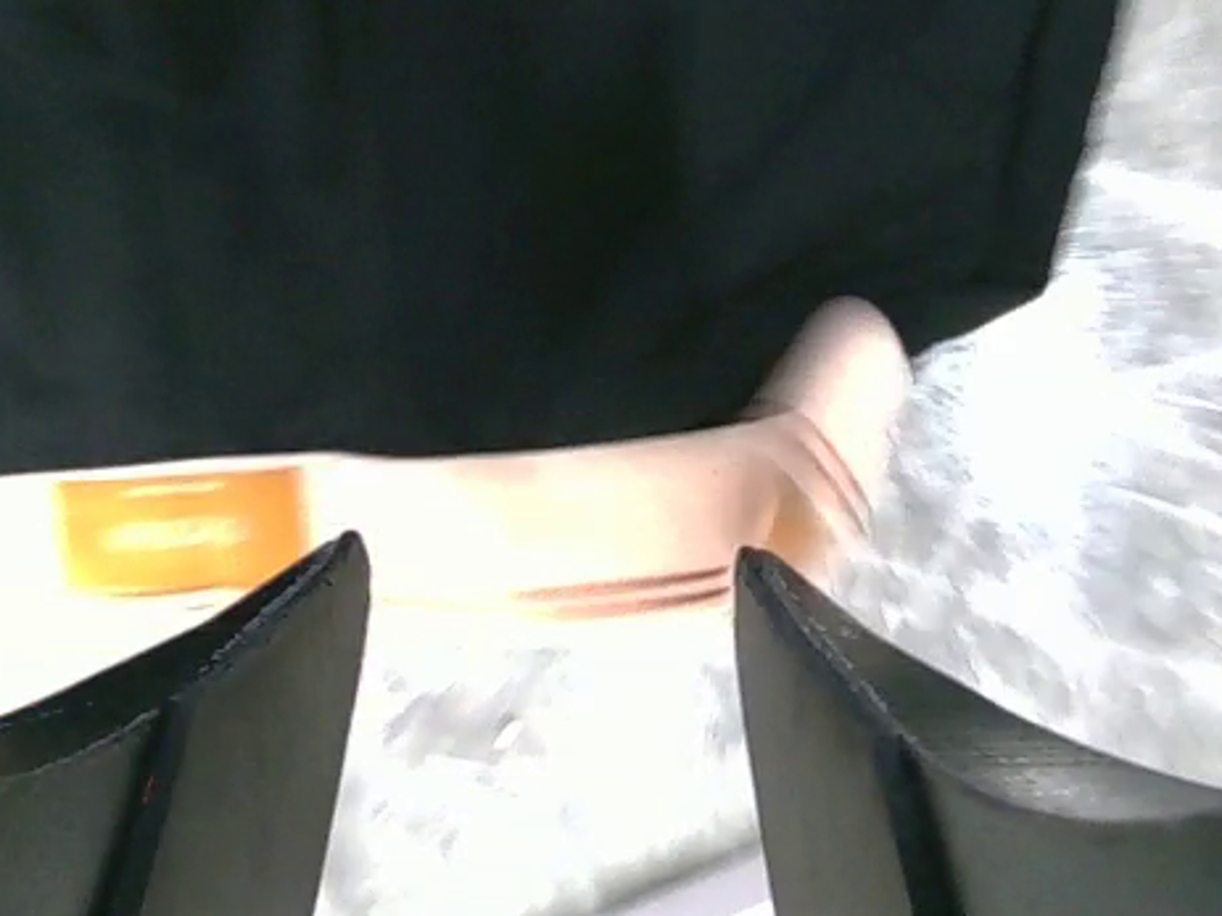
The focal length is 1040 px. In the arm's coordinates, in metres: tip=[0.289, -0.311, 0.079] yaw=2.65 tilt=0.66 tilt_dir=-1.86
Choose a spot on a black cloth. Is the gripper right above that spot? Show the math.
Black cloth: pixel (186, 128)
Spot straight below the gripper: (600, 477)
Gap right in the picture ≈ -0.078 m
Gap up in the picture ≈ 0.064 m
Picture right, in the arm's axes = (cos(yaw), sin(yaw)) = (cos(2.65), sin(2.65)) = (-0.882, 0.472)
Picture up, in the arm's axes = (-sin(yaw), cos(yaw)) = (-0.472, -0.882)
Move = gap right × picture right + gap up × picture up = -0.078 × (-0.882, 0.472) + 0.064 × (-0.472, -0.882) = (0.039, -0.093) m
Target = tip + move = (0.289, -0.311) + (0.039, -0.093) = (0.328, -0.404) m
Length of the move = √(0.039² + (-0.093)²) = 0.101 m
Lined up (within 0.02 m)? 0.101 ≥ 0.02, so no
